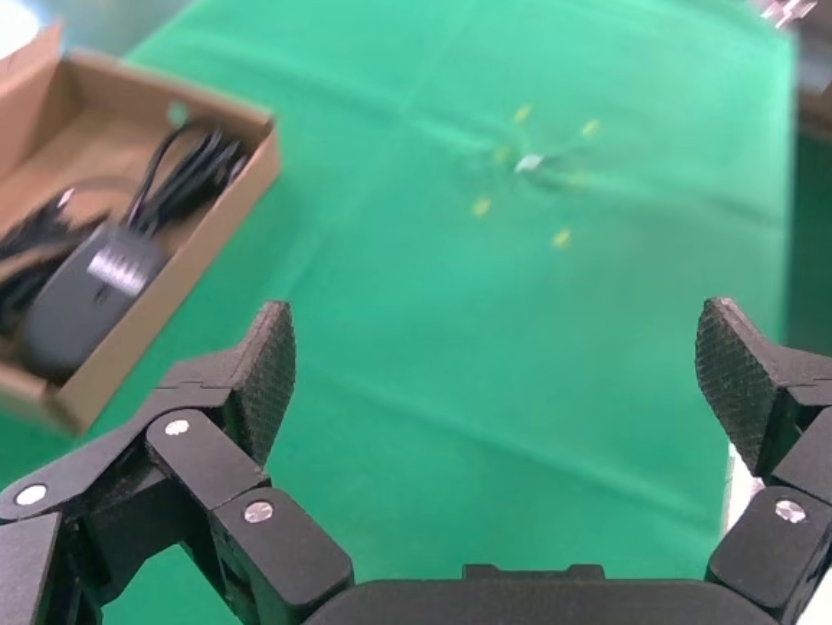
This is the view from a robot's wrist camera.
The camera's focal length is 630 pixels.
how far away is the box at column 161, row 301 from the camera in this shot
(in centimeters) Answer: 38.6 centimeters.
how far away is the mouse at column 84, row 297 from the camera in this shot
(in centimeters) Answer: 35.4 centimeters.
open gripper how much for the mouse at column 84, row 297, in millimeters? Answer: 45 millimeters.
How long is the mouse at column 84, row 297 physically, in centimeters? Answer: 9.5 centimeters.
